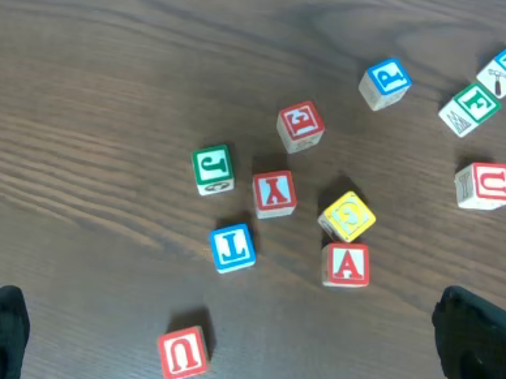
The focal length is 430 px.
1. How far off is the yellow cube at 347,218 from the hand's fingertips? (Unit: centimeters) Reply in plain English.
24.8 centimeters in a straight line.
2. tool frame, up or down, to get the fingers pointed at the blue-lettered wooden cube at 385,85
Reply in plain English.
The gripper should go down.
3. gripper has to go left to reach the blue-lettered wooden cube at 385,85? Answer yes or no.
no
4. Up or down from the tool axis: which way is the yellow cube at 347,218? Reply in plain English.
Move down.
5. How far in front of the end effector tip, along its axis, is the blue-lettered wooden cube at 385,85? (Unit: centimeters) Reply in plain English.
28.3 centimeters forward.
